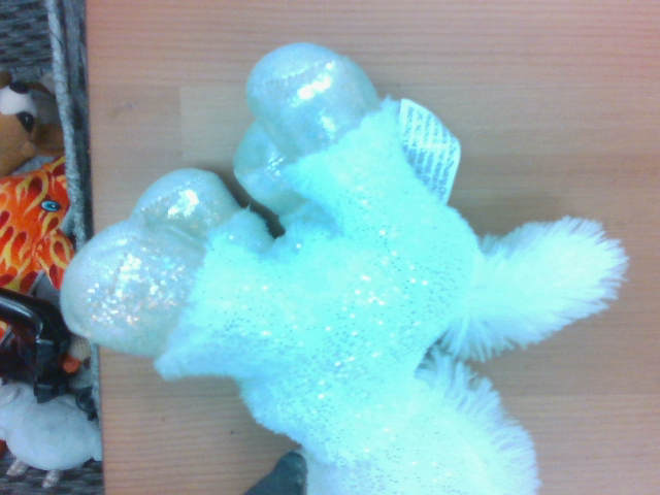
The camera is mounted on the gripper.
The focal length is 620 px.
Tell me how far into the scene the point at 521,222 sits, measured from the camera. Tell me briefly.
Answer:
The z-distance from the camera to the point at 521,222 is 25.4 centimetres.
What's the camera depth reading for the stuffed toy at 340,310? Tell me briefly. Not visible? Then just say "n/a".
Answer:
The distance between the lens and the stuffed toy at 340,310 is 19.3 centimetres.
